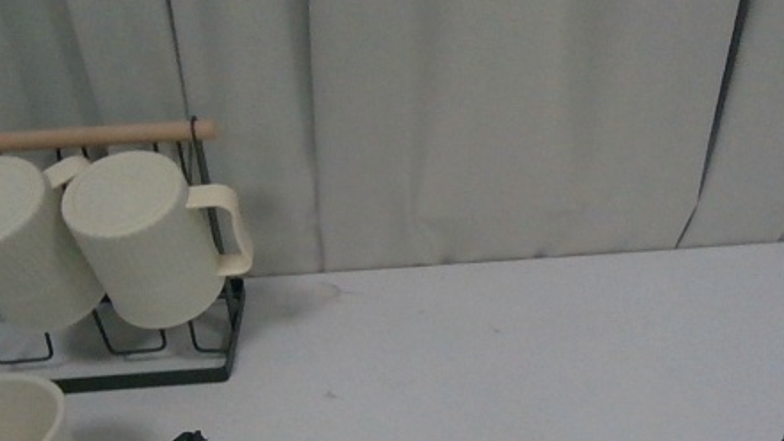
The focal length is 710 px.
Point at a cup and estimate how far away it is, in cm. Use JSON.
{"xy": [132, 210], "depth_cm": 42.7}
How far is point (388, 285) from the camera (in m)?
0.641
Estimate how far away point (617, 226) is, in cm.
65.7
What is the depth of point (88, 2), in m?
0.484
